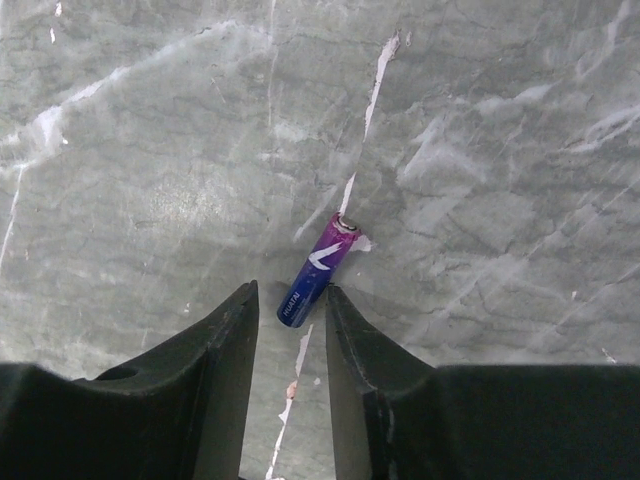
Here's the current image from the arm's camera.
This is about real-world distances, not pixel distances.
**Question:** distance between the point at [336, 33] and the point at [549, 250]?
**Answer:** About 3.6 inches

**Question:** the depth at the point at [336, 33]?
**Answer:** About 4.9 inches

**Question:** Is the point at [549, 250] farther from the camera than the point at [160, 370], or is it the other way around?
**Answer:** The point at [549, 250]

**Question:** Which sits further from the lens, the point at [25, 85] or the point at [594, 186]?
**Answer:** The point at [25, 85]

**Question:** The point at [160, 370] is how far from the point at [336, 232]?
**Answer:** About 3.1 inches

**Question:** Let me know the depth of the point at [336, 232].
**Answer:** About 5.6 inches

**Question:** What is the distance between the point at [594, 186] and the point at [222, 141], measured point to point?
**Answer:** About 4.4 inches

